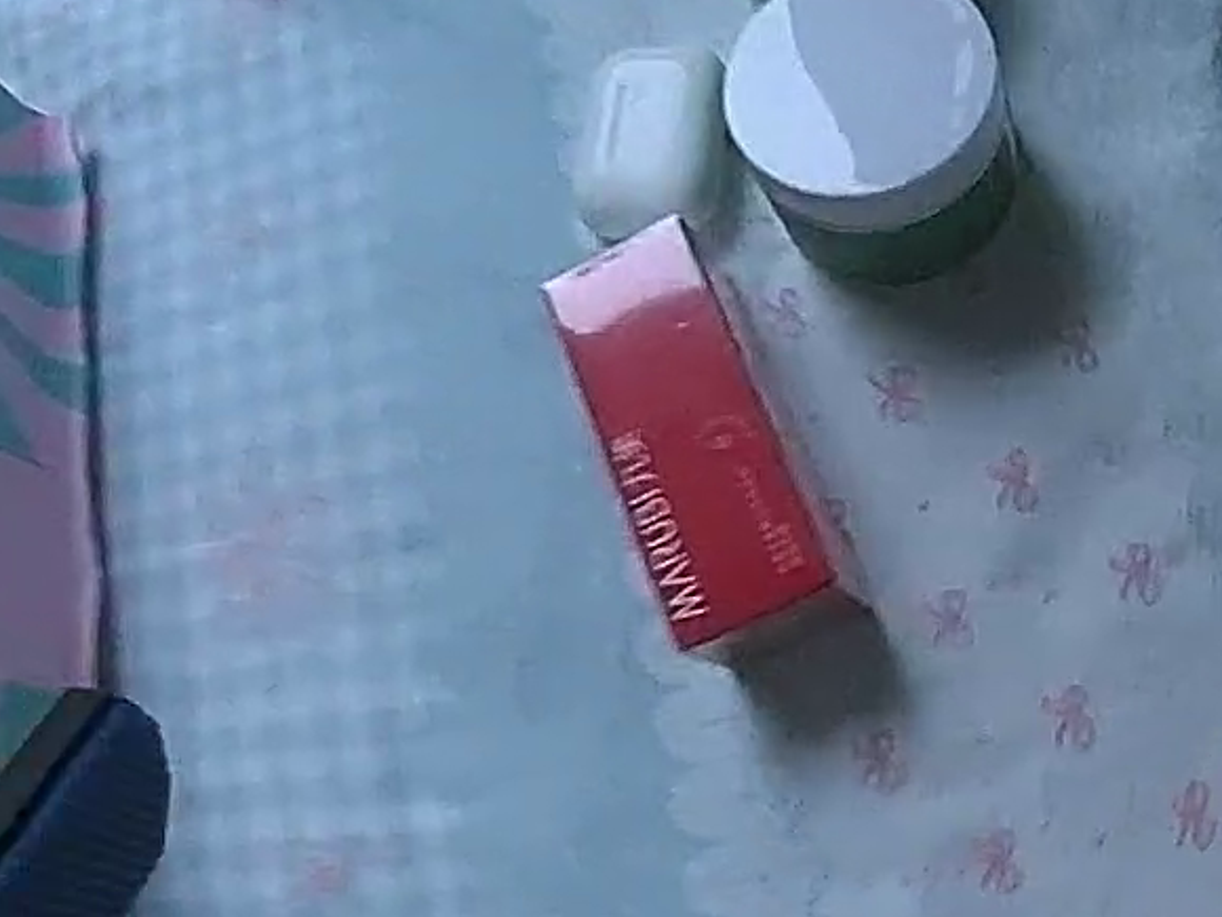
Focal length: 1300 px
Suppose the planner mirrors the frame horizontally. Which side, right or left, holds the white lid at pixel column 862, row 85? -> Left
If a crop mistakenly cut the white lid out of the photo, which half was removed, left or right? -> Right
